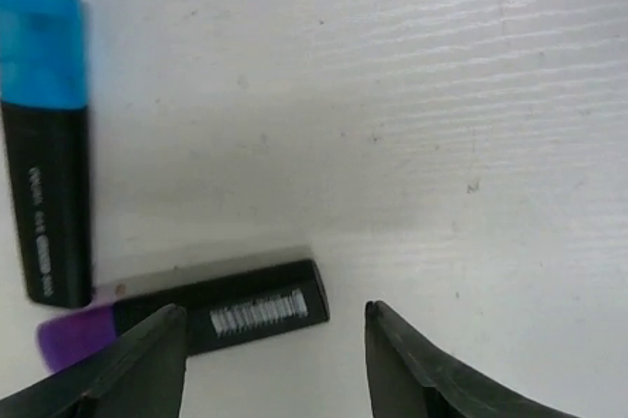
In the camera view, does sliding the purple marker at pixel (274, 301) away from the blue-capped marker at pixel (40, 37) mean moving it left or right?
Right

If I slice the image with a vertical cut through the gripper, which piece, right or left, would not contain the blue-capped marker at pixel (40, 37)?
Right

If y counts upward from the bottom of the image, does max(y of the blue-capped marker at pixel (40, 37), y of the purple marker at pixel (274, 301)) equal the y of the blue-capped marker at pixel (40, 37)?
Yes

